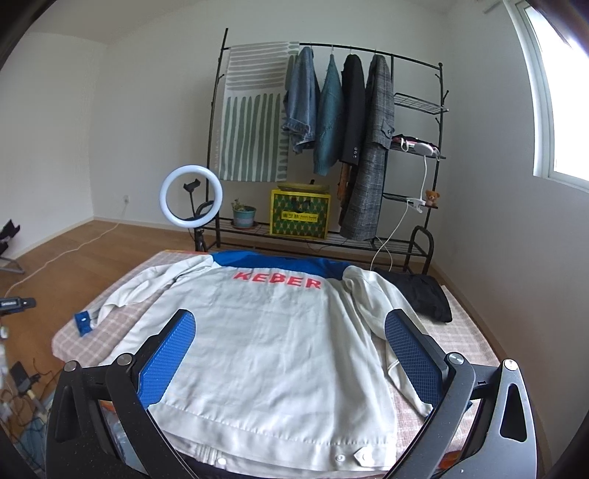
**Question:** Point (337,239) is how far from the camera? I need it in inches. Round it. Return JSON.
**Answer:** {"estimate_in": 52}

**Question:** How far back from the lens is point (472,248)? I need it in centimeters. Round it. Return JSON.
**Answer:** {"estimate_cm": 109}

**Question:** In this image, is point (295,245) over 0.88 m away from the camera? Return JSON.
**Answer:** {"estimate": true}

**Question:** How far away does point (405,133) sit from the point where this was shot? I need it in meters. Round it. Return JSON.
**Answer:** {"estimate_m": 1.33}

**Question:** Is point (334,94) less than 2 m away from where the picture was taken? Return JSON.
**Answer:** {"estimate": true}

